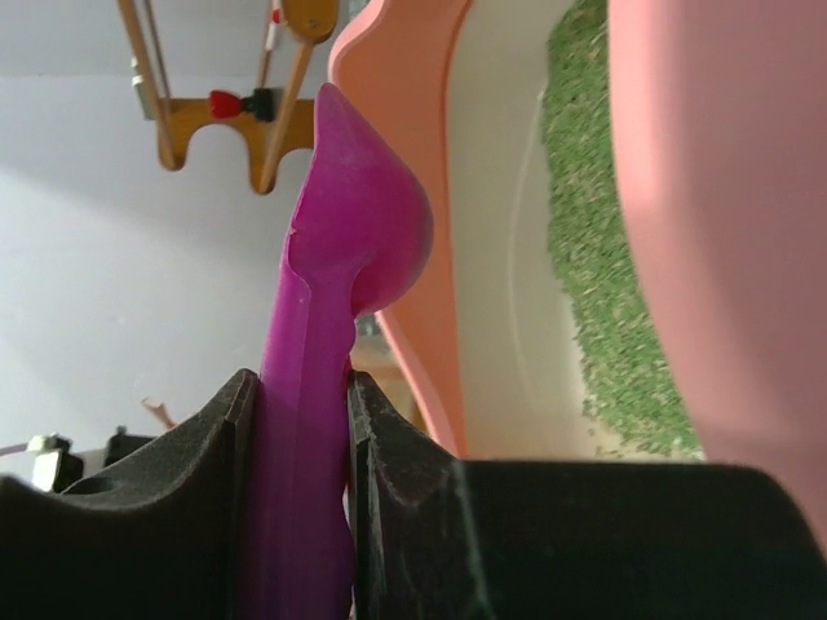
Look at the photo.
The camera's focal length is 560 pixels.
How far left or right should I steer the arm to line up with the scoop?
1.7 cm right
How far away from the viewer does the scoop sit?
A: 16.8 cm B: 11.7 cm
A
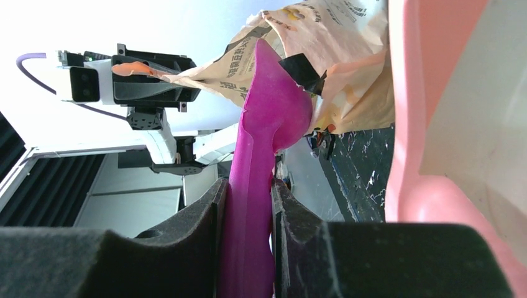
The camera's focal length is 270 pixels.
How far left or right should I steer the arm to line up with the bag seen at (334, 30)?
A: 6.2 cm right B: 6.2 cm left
A
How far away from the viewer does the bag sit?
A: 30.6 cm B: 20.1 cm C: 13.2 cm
B
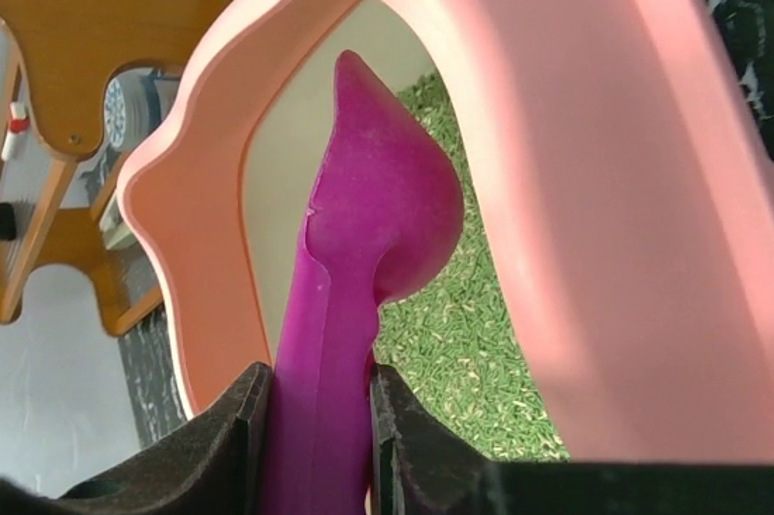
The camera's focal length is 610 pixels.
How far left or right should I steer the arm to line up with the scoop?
1.7 cm right
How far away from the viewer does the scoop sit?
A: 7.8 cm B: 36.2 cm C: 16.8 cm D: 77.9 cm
C
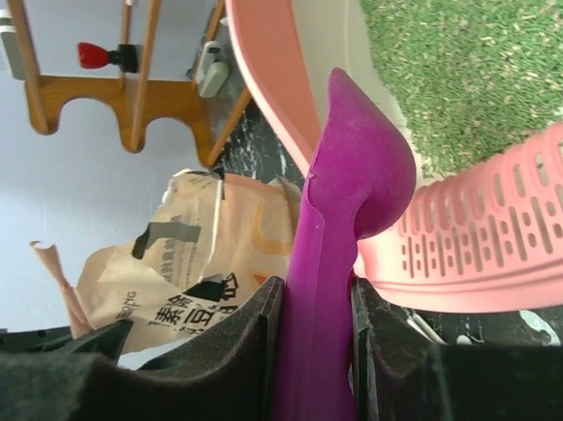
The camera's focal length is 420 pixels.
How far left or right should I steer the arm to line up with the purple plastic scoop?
1.7 cm right
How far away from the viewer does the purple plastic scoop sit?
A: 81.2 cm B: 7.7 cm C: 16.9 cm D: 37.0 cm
C
